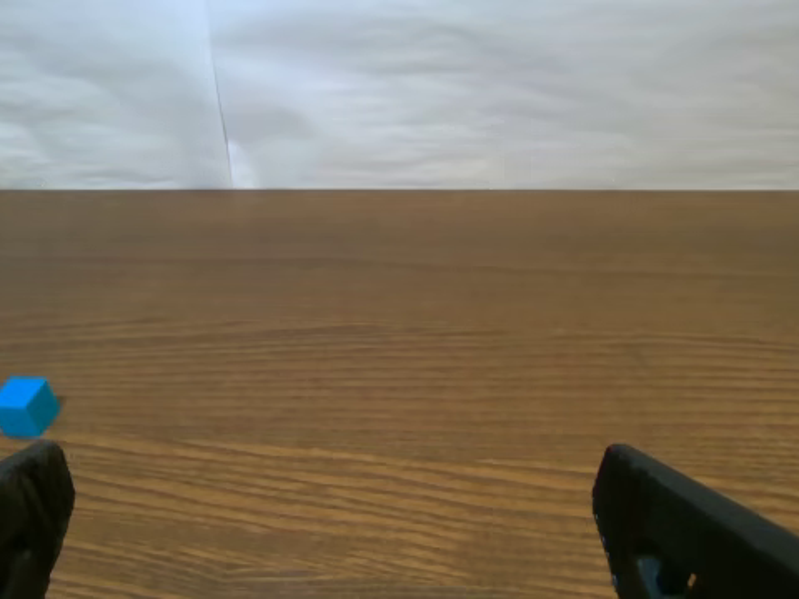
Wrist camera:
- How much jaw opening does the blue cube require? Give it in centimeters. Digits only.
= 3.9
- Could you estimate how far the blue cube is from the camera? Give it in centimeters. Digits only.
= 33.1
